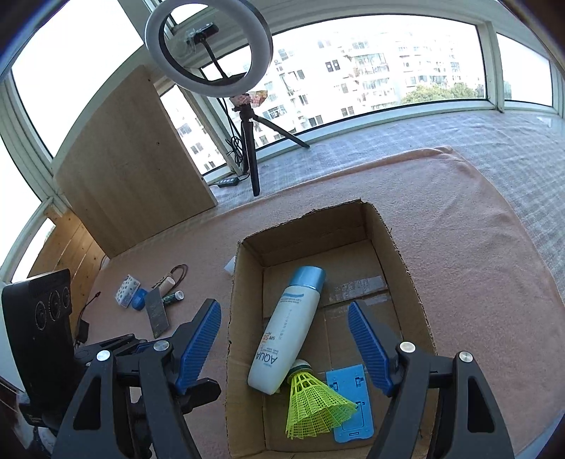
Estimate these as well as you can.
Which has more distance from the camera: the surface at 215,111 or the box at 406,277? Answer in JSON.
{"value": "surface at 215,111"}
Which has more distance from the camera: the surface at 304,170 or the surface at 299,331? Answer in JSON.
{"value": "surface at 304,170"}
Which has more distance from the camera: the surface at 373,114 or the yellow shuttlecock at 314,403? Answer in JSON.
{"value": "surface at 373,114"}
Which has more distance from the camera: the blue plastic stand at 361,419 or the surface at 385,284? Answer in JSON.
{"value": "surface at 385,284"}
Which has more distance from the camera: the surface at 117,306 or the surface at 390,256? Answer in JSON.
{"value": "surface at 117,306"}
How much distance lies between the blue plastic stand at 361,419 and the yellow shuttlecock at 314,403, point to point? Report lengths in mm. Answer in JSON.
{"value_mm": 55}
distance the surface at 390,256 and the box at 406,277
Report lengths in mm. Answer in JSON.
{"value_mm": 37}
